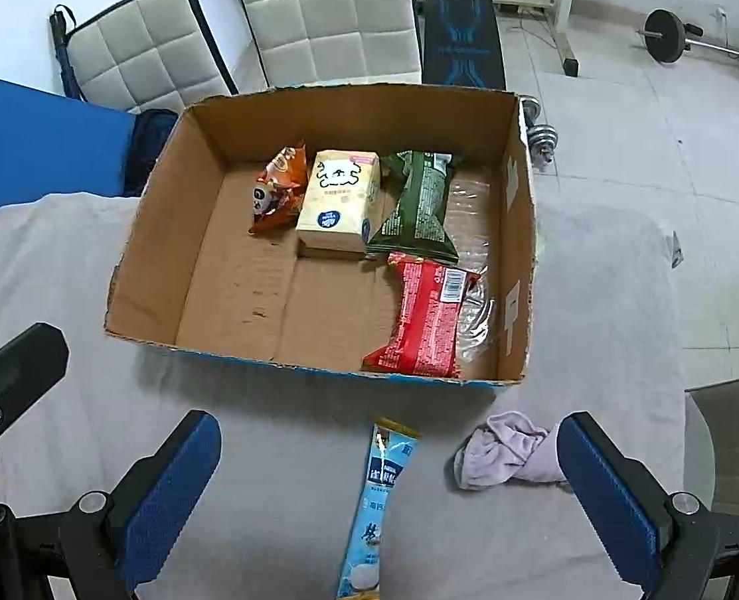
Identify whichever of the surface at x=459, y=301 and the surface at x=123, y=192 lies farther from the camera. Answer: The surface at x=123, y=192
Measure the long light blue packet at x=374, y=518 to the orange snack bag at x=277, y=189, straight line. Answer: 0.302 meters
Tell me which of the orange snack bag at x=277, y=189 and the small crumpled pale purple cloth at x=506, y=457 sits nearer to the lens. Answer: The small crumpled pale purple cloth
What's the range from the camera to the red bag at x=429, y=315? Answer: 0.332 meters
Depth estimate for the surface at x=159, y=208, please. Answer: 0.353 meters
Is the green bag at x=421, y=206 at less than 0.16 meters from the camera? Answer: Nope
Quick one: depth of the surface at x=290, y=187? Answer: 0.385 meters
Which is the far one, the cream tissue pack at x=338, y=198 or the long light blue packet at x=374, y=518? Answer: The cream tissue pack
